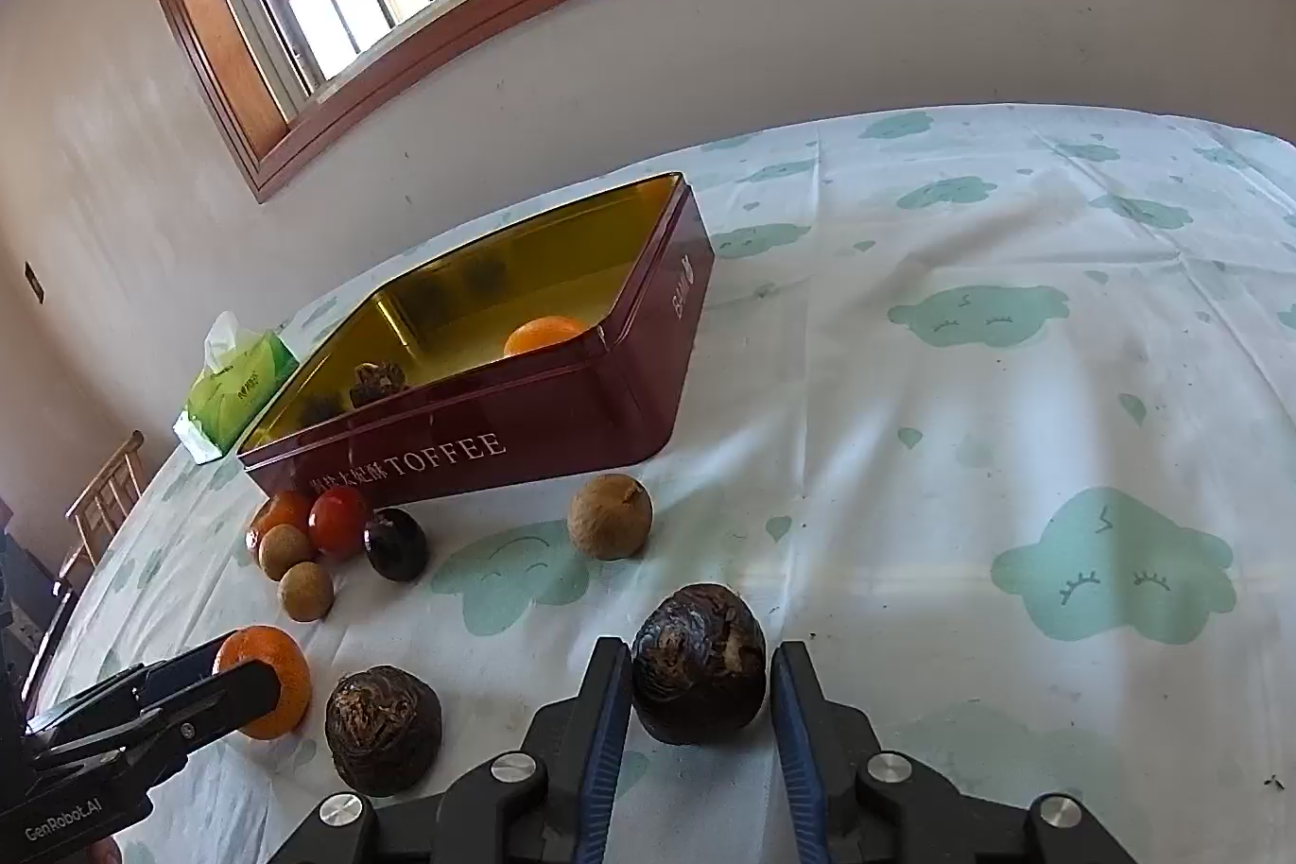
check: width of the wrinkled dark brown bulb located at (700, 678) < 4 centimetres?
yes
